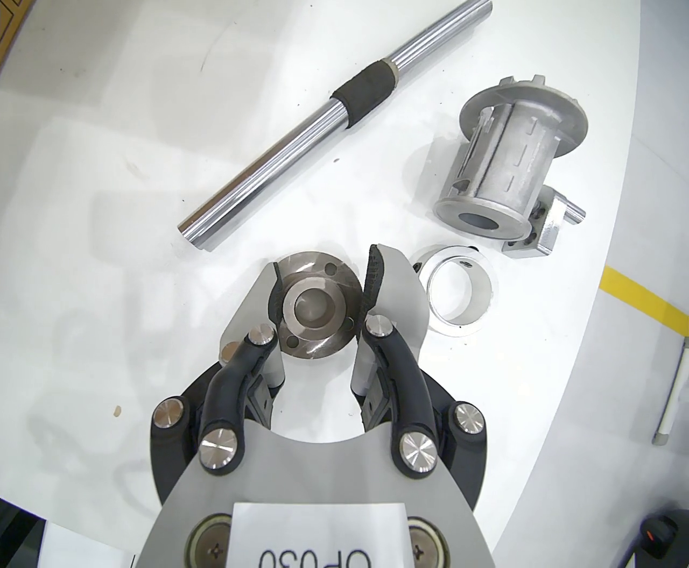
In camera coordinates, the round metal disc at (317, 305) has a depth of eleven centimetres.
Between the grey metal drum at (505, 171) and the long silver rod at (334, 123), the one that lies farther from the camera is the long silver rod.
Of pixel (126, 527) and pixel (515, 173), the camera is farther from pixel (126, 527).
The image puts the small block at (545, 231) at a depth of thirteen centimetres.
